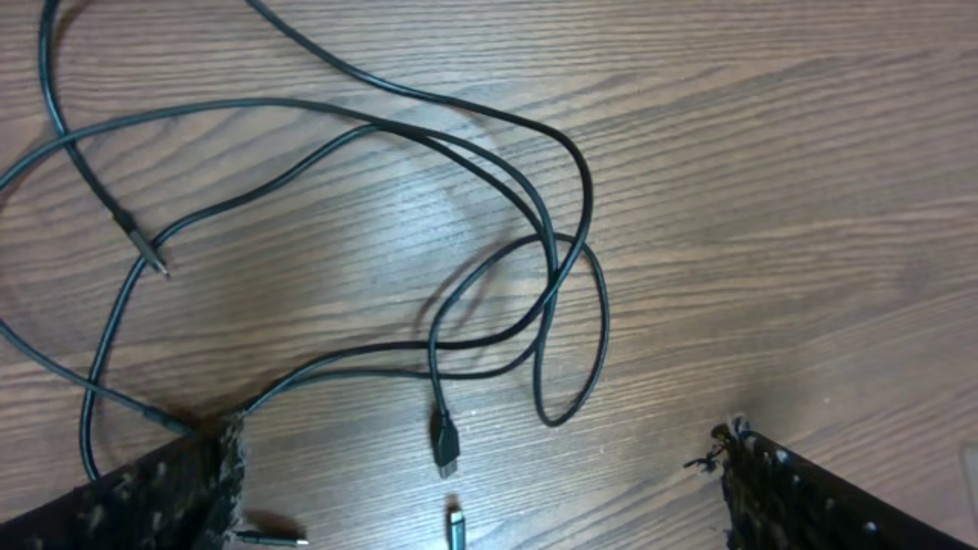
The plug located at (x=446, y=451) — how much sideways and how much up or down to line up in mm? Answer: Jog 27 mm left and 164 mm down.
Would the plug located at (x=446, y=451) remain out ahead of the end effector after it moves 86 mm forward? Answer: Yep
